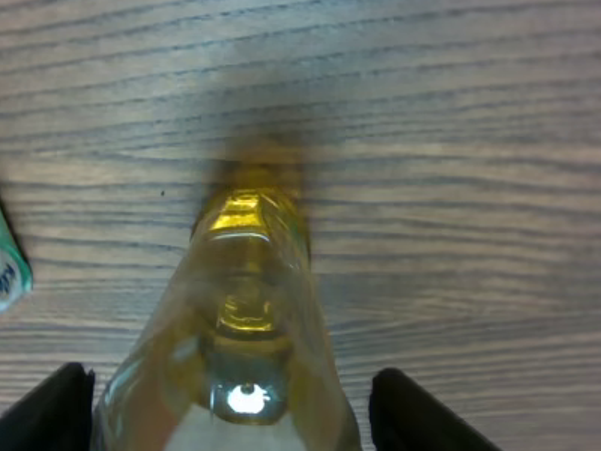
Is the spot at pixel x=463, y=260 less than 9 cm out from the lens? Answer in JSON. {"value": false}
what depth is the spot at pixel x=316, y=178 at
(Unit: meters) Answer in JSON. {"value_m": 0.187}
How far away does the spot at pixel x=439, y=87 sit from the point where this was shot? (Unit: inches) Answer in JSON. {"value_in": 7.2}
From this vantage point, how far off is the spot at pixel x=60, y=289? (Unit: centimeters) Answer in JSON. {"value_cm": 19.2}
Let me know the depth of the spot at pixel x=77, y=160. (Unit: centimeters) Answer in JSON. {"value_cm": 17.9}
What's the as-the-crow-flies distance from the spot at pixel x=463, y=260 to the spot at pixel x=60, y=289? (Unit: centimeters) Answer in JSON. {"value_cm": 16.3}
